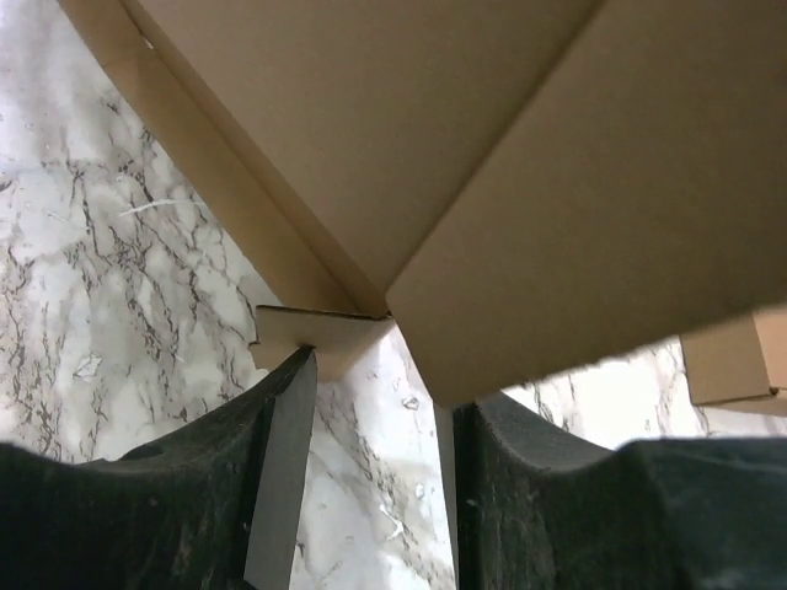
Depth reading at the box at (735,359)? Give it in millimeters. The camera is 283 mm from the box at (735,359).
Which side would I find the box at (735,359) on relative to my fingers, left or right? That's right.
